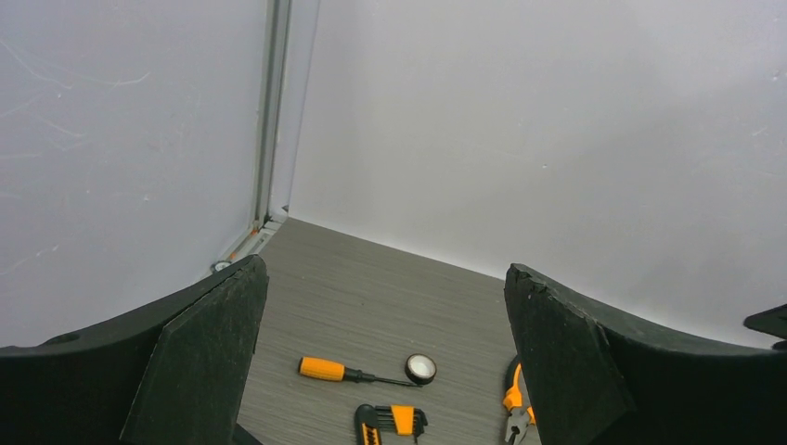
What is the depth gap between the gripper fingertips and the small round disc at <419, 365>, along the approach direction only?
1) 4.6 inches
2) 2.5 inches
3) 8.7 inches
1
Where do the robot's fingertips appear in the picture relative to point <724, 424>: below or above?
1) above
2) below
1
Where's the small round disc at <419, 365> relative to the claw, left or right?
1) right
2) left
1
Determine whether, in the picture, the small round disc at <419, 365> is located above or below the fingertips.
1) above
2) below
2
